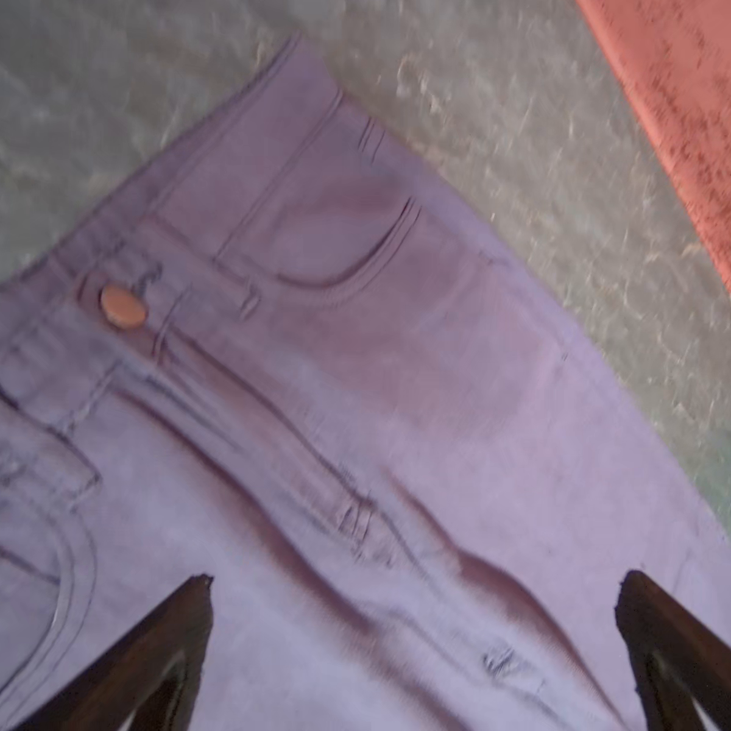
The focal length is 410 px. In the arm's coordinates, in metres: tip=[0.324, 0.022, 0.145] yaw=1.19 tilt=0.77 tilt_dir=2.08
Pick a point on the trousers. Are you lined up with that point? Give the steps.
Trousers: at (356, 432)
Going straight down, the gripper lands at: (280, 493)
Gap right in the image ≈ 0.041 m
Gap up in the image ≈ 0.027 m
Image right, in the arm's axes = (cos(yaw), sin(yaw)) = (cos(1.19), sin(1.19)) = (0.372, 0.928)
Image up, in the arm's axes = (-sin(yaw), cos(yaw)) = (-0.928, 0.372)
Move = gap right * image right + gap up * image up = 0.041 * (0.372, 0.928) + 0.027 * (-0.928, 0.372) = (-0.010, 0.048) m
Goal = tip + move = (0.324, 0.022) + (-0.010, 0.048) = (0.314, 0.070) m
Length of the move = sqrt((-0.010)^2 + 0.048^2) = 0.049 m
Lined up (within 0.02 m)? 0.049 >= 0.02, so no
